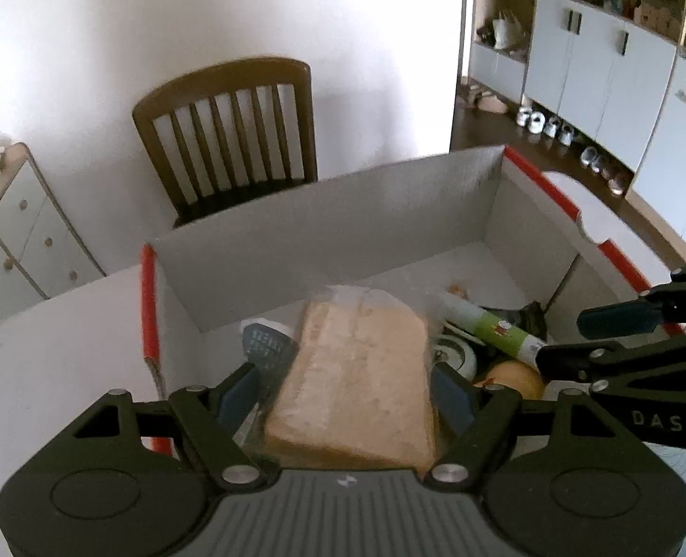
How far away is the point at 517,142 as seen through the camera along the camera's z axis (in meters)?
1.91

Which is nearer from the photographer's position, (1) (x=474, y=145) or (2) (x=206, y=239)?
(2) (x=206, y=239)

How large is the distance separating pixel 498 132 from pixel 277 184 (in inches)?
66.60

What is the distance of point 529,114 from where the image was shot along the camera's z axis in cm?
194.7

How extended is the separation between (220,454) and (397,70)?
1077mm

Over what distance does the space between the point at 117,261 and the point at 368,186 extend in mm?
1091

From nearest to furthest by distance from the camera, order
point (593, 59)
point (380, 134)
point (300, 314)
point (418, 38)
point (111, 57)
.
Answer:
1. point (300, 314)
2. point (111, 57)
3. point (418, 38)
4. point (380, 134)
5. point (593, 59)

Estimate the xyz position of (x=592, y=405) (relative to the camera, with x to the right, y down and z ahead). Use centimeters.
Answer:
(6.7, 3.4, 7.4)

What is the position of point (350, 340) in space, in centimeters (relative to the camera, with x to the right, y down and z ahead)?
(0.4, 3.2, 18.7)

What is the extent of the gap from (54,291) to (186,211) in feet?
1.42

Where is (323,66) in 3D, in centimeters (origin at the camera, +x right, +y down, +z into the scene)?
(-5.4, -56.6, 83.6)

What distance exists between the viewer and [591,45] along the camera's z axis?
1.28 metres

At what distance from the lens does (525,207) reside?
0.25 meters

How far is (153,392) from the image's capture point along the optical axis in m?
0.25

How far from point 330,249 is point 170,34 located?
0.77m

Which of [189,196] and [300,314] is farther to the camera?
[189,196]

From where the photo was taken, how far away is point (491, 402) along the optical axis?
0.293 feet

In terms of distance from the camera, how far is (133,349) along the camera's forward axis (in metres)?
0.28

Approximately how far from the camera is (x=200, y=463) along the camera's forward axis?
0.210ft

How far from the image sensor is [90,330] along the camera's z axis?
289 mm

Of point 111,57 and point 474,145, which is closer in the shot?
point 111,57

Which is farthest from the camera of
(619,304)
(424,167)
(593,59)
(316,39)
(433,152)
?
(593,59)

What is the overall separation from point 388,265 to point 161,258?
183 mm
